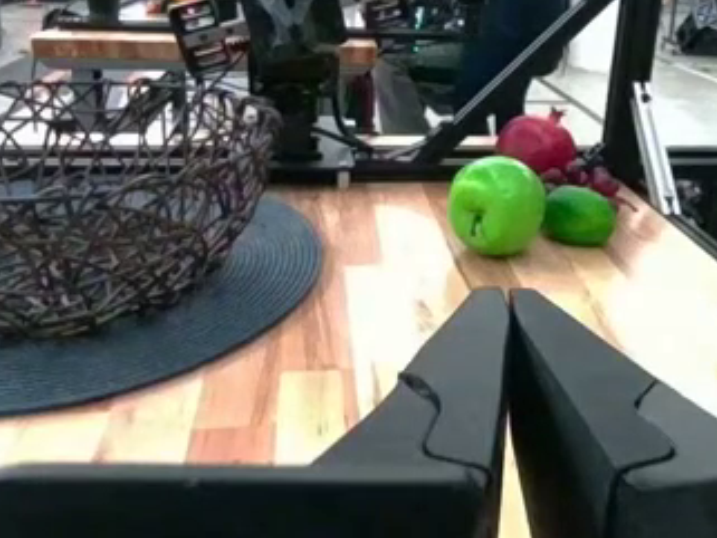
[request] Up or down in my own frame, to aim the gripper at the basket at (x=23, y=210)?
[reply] Down.
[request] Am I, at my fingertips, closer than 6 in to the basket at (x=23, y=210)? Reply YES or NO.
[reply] NO.
